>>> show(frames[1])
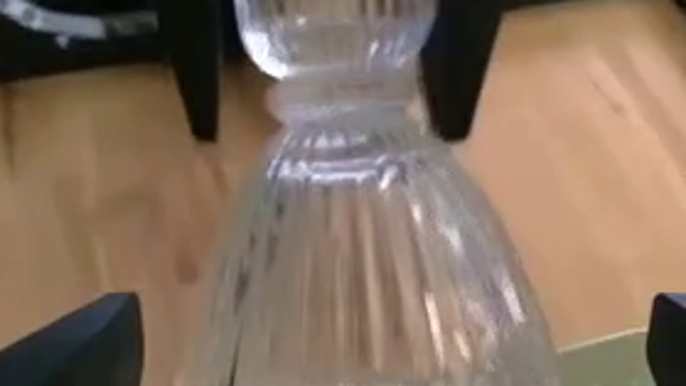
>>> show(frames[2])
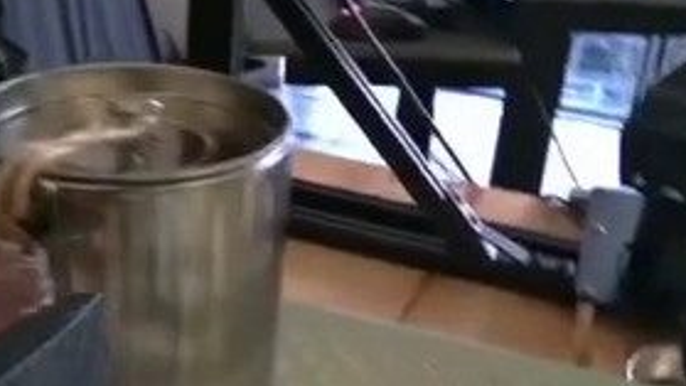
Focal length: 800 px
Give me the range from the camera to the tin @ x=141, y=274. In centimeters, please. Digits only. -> 16.7
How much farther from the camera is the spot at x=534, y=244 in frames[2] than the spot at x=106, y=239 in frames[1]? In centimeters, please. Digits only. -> 16.0
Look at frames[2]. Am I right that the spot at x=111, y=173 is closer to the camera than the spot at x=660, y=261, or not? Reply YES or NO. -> YES.
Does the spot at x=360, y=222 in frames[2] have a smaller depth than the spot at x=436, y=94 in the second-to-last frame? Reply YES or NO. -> NO.
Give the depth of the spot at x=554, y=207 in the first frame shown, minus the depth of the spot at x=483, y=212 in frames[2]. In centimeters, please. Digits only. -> -18.2
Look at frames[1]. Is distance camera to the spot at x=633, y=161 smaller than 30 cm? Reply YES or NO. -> NO.
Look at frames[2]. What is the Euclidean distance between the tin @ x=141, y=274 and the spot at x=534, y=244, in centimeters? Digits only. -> 50.5
